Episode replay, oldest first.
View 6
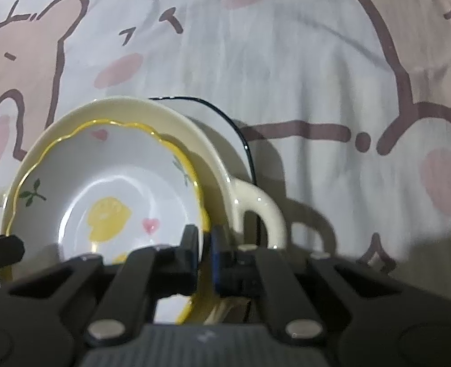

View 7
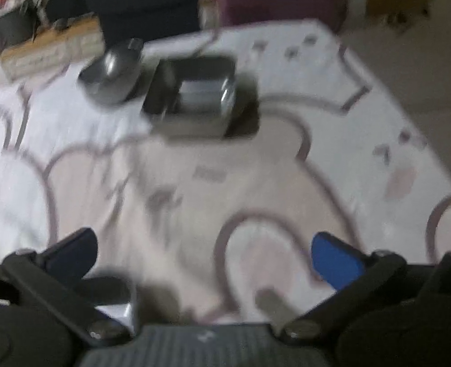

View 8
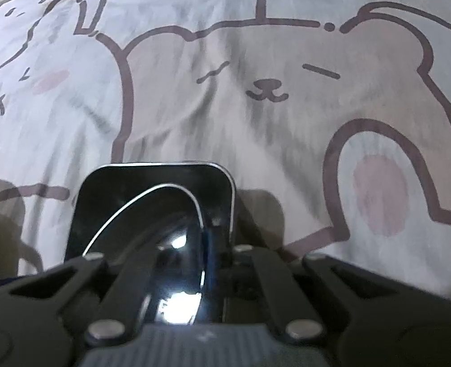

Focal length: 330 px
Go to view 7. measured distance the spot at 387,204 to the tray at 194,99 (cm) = 26.4
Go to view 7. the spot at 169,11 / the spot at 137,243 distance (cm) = 98.2
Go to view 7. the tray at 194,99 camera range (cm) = 41.5
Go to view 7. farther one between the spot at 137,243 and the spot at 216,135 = spot at 216,135
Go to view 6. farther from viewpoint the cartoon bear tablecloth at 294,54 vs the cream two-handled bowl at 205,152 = cartoon bear tablecloth
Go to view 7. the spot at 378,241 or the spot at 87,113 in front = spot at 378,241
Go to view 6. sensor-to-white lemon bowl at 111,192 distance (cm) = 21.9
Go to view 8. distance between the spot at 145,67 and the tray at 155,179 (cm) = 16.7
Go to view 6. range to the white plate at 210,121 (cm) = 20.1
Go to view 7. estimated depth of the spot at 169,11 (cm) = 102.7
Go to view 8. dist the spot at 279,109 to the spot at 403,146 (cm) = 10.5
